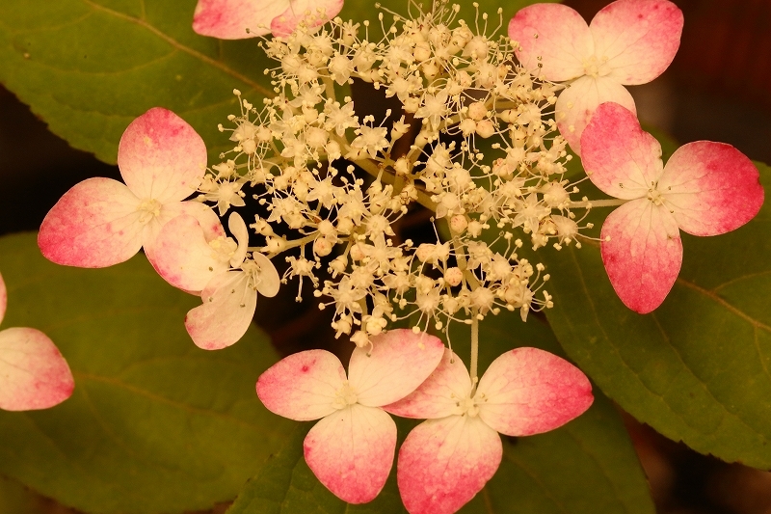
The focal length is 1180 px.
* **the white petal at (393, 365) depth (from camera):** 0.174 metres
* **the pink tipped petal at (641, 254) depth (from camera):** 0.177 metres
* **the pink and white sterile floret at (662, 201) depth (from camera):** 0.178 metres
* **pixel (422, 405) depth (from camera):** 0.175 metres
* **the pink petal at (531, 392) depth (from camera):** 0.175 metres
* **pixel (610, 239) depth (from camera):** 0.176 metres
